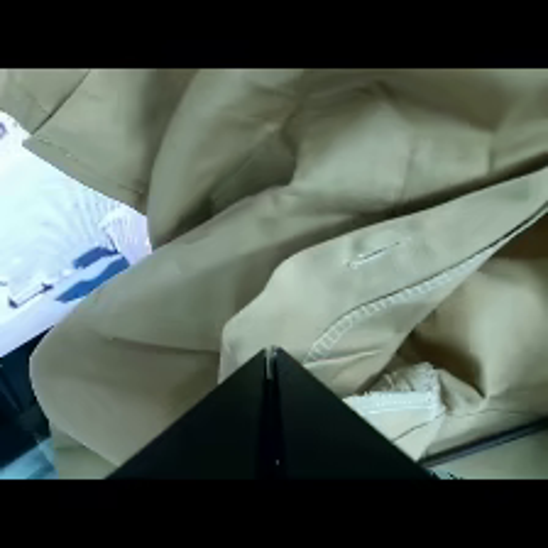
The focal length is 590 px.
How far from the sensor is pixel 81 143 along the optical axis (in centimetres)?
23.8

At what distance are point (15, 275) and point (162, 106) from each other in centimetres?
9.7

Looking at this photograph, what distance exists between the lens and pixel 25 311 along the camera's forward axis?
271 mm

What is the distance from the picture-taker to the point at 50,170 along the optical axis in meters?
0.242

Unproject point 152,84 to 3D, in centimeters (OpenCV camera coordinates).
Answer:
(-4.1, -8.0, 23.7)

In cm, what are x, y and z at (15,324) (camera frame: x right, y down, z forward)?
(-11.1, 1.9, 27.3)

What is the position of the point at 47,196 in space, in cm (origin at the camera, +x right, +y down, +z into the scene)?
(-8.7, -3.6, 24.7)

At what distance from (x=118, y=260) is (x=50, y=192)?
0.167 ft

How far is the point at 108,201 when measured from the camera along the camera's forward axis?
265 mm

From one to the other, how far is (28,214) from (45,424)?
0.133m

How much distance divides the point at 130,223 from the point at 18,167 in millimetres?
58

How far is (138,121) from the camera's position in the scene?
243 millimetres

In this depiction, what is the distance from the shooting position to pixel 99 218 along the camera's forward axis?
266 mm

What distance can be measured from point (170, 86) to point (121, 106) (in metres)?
0.022

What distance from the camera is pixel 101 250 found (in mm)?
276

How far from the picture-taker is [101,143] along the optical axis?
0.791 ft

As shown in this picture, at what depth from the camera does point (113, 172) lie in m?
0.252

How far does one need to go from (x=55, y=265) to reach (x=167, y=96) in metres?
0.091
